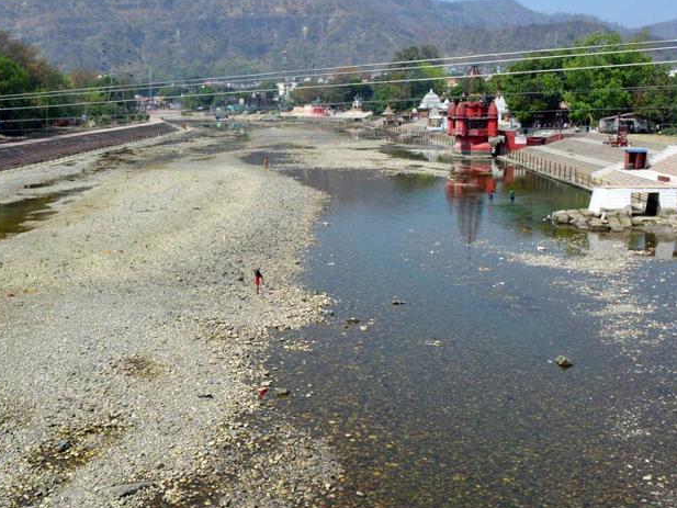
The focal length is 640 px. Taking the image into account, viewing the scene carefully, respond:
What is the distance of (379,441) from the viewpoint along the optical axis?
17.7 m

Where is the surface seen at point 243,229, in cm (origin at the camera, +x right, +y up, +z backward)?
(-593, 150, -4000)

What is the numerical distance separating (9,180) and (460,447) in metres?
60.0

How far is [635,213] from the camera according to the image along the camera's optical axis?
43468 mm

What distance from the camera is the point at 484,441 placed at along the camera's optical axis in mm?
17684

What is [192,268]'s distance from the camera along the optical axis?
32.2 m

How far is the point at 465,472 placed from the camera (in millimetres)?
16375

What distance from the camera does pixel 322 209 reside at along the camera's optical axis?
4923 cm

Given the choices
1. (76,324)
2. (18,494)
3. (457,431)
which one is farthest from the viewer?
(76,324)

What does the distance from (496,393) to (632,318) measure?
9.21m

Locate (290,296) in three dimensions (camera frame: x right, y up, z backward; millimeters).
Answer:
(-2142, -1897, -28592)

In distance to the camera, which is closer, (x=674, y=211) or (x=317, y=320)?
(x=317, y=320)

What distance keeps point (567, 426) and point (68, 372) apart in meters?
15.5

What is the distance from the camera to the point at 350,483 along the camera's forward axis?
15862 millimetres

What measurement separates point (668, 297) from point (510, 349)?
9.84 meters

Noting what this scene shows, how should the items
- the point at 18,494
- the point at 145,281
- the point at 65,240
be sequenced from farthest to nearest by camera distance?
the point at 65,240
the point at 145,281
the point at 18,494

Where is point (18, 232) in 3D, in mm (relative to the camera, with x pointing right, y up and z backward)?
(-20543, 1409, -41322)

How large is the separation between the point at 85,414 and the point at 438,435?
10.1 m

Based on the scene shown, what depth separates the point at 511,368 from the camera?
72.3 feet

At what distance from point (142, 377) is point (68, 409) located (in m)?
2.53

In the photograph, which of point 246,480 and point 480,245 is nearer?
point 246,480

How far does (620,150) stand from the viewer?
200 feet

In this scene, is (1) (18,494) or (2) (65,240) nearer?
(1) (18,494)
